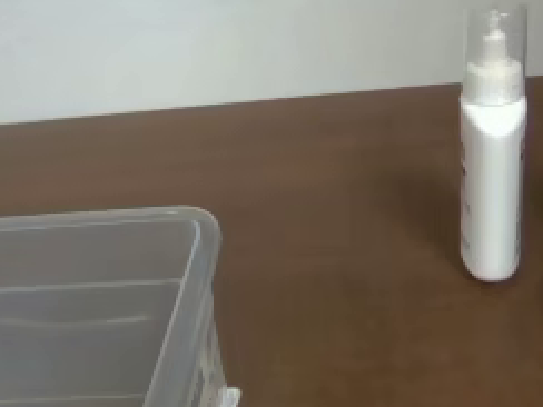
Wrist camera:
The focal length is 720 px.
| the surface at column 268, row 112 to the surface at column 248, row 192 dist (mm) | 129 |
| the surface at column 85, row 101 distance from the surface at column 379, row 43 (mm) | 261 |
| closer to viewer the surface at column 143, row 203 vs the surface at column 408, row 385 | surface at column 408, row 385 |
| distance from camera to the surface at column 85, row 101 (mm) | 642 |
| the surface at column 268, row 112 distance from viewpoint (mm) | 603 |
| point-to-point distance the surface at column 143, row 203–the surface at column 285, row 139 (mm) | 123 |
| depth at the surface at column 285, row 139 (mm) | 558 |
